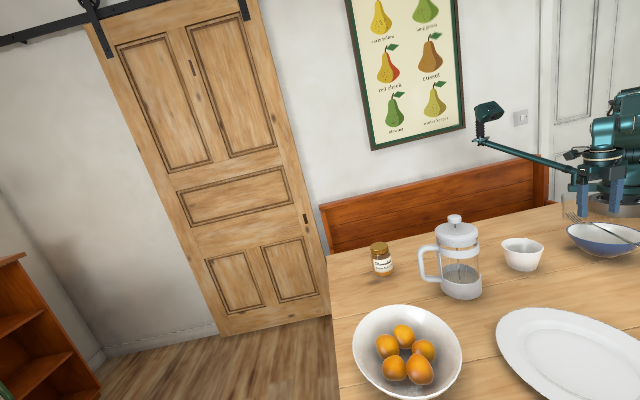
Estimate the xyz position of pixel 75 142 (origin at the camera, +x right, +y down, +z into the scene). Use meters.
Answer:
(-1.486, -0.350, 1.372)

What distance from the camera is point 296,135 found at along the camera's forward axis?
1392mm

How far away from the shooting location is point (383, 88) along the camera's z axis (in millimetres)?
1323

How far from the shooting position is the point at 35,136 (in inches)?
53.46

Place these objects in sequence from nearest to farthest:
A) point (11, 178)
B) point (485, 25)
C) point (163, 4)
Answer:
point (163, 4)
point (485, 25)
point (11, 178)

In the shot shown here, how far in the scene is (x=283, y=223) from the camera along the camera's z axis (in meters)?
1.465

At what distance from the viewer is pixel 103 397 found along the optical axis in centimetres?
145.6

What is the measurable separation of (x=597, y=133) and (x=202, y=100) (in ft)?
5.179

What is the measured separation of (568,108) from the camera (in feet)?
4.838

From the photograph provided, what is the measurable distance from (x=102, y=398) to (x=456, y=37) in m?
3.078

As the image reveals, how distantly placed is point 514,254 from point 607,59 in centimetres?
177.6

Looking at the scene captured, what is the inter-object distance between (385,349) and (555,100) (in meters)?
1.945

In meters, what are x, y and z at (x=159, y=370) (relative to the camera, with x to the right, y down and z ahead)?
(-1.106, 1.175, 1.555)

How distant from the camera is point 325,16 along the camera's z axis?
1.234m

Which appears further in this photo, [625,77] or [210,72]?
[625,77]

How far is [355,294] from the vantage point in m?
0.721

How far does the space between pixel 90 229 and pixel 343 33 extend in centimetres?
203.4

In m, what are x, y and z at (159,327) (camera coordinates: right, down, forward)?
(-1.234, 0.980, 1.736)

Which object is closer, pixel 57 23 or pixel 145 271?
pixel 57 23

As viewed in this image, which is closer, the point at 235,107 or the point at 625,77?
the point at 235,107

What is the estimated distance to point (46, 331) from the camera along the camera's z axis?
132.7 centimetres

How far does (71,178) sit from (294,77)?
1540 millimetres

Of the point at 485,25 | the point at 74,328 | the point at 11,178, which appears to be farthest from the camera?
the point at 74,328
